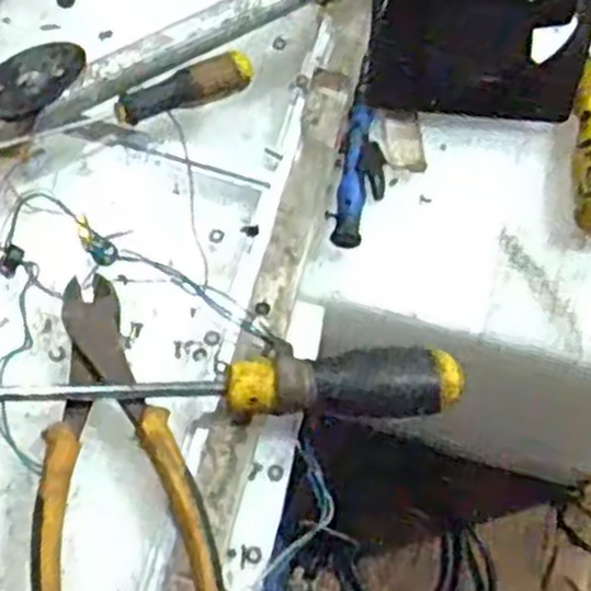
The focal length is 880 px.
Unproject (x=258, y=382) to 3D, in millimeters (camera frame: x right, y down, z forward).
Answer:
(-19, 42, 441)

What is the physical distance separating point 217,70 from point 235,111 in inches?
1.37

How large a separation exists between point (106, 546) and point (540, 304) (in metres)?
0.26

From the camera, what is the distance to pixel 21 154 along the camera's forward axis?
1.601 ft

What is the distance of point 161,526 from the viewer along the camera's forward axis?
445 millimetres

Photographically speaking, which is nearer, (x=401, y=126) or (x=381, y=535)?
(x=401, y=126)

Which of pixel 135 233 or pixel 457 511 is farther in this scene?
pixel 457 511

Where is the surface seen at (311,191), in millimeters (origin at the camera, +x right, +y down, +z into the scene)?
(10, -62, 519)

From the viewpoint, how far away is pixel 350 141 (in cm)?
52.8

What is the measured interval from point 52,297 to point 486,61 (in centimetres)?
28.8

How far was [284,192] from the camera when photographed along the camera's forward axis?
1.672 ft

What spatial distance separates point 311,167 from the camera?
20.46 inches

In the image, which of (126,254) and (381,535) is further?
(381,535)

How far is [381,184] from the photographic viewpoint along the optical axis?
1.743 feet

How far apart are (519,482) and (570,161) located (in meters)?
0.32

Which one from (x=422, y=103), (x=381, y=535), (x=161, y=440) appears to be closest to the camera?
(x=161, y=440)

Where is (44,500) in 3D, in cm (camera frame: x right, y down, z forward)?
(-11.9, 9.7, 41.8)

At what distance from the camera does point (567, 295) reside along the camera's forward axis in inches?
19.90

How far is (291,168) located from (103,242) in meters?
0.12

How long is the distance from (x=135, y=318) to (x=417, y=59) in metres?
0.23

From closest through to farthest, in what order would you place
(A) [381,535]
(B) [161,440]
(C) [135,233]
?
(B) [161,440]
(C) [135,233]
(A) [381,535]

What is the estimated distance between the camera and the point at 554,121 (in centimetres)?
53.4

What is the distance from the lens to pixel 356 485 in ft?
2.40
